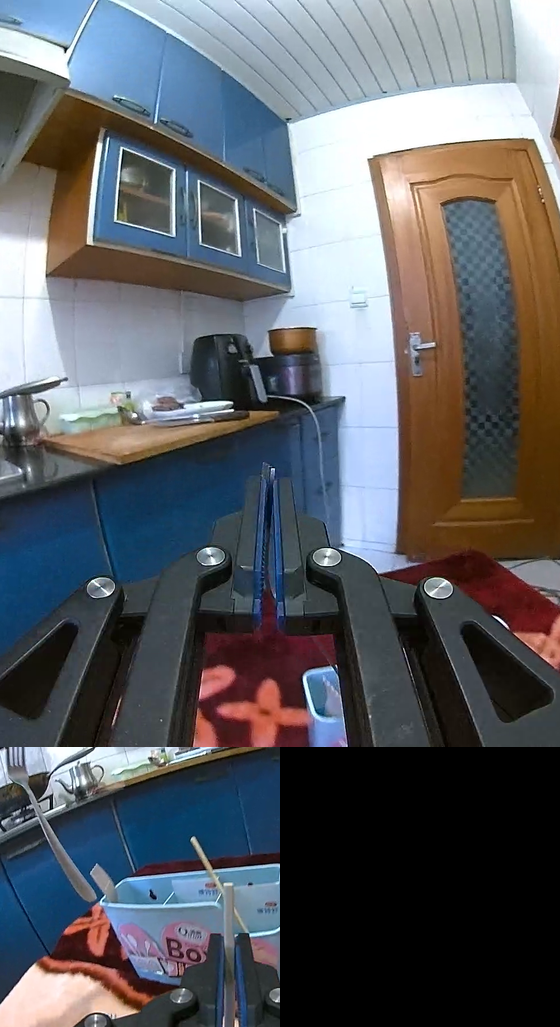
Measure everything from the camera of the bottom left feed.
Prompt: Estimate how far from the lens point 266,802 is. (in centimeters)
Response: 102 cm

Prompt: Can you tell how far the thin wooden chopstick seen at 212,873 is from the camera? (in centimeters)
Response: 28 cm

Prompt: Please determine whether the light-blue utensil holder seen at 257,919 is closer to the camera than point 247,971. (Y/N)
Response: N

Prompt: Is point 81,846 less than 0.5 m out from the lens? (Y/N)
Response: N

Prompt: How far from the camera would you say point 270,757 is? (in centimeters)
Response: 96 cm

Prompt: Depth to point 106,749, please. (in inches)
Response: 49 in

